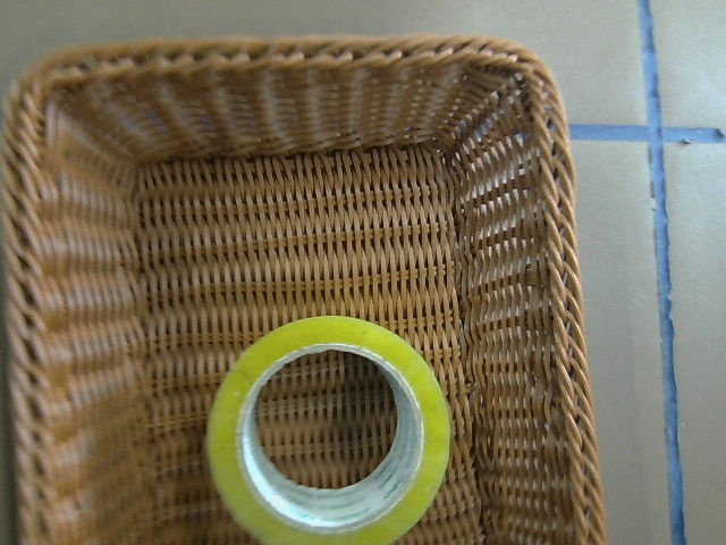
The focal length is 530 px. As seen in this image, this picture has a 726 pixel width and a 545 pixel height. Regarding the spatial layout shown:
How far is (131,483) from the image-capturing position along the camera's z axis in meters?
0.26

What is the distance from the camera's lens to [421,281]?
29.1 centimetres

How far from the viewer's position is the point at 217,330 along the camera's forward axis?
27.7cm

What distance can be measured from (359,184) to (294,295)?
7.1 cm

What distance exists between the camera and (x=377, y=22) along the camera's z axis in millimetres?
309

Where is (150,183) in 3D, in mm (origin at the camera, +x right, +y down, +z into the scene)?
(-112, -48, 277)

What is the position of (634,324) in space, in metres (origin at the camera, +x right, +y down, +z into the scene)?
(0.164, 0.029, 0.320)

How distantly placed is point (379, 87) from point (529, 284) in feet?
0.39

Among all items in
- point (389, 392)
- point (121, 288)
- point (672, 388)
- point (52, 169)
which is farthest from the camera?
point (672, 388)

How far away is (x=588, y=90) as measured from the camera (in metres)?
0.33

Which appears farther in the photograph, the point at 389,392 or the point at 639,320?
the point at 639,320

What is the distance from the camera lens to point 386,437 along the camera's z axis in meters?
0.28

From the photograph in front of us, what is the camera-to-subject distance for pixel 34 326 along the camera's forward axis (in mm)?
214

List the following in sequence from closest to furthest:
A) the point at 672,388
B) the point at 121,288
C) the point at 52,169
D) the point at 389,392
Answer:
the point at 52,169
the point at 121,288
the point at 389,392
the point at 672,388

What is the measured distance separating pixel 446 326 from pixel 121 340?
168mm

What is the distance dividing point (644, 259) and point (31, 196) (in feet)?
1.08

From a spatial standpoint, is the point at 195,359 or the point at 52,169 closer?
the point at 52,169

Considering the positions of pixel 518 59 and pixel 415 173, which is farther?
pixel 415 173

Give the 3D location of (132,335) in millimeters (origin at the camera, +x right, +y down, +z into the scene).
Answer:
(-116, 30, 266)

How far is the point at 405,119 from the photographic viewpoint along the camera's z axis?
0.919 feet

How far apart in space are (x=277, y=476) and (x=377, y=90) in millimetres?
200

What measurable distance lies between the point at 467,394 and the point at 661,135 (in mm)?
205

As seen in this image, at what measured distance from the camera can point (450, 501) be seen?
0.936ft
